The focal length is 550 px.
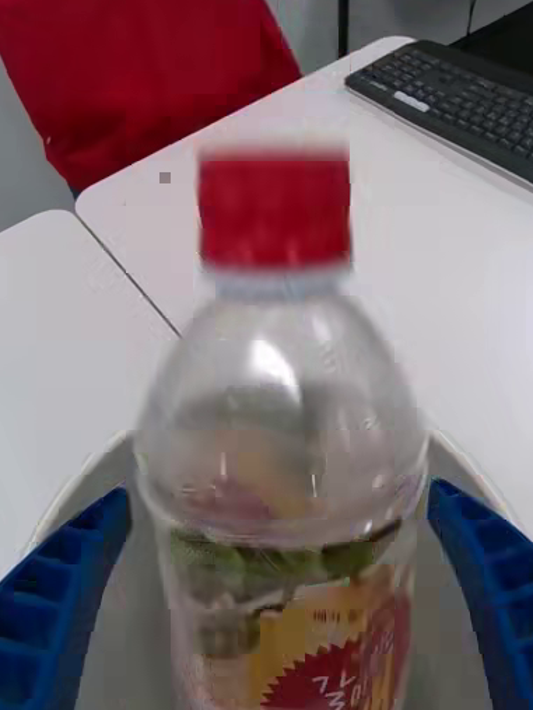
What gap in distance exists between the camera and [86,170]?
82.0 cm

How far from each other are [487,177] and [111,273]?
1.512ft

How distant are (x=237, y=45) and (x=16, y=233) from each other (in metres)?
0.411

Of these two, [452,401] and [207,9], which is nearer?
[452,401]

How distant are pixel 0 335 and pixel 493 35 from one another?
8.146 feet

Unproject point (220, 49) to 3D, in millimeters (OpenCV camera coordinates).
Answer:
(-65, -434, 769)

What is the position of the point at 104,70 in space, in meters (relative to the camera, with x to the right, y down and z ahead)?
(-0.217, -0.381, 0.727)

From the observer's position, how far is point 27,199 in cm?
151.9

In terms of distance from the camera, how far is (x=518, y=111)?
0.688m

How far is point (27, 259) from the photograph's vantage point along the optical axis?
65.3 cm

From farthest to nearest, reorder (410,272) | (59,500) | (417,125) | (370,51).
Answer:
(370,51) > (417,125) > (410,272) > (59,500)

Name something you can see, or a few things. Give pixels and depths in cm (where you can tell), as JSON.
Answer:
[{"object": "red screw cap", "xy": [273, 210]}, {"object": "black keyboard", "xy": [500, 118], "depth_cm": 68.5}, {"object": "plastic bottle", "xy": [284, 481]}, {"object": "yellow-and-red label", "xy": [316, 691]}, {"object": "tabletop", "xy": [508, 300], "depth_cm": 55.0}]

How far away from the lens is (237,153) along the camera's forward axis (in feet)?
2.386

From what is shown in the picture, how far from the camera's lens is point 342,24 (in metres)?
1.861

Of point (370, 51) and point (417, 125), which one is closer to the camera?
point (417, 125)

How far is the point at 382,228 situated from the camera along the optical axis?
0.623 m

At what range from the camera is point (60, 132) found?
78.2 centimetres

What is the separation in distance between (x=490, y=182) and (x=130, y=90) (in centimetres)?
49.3
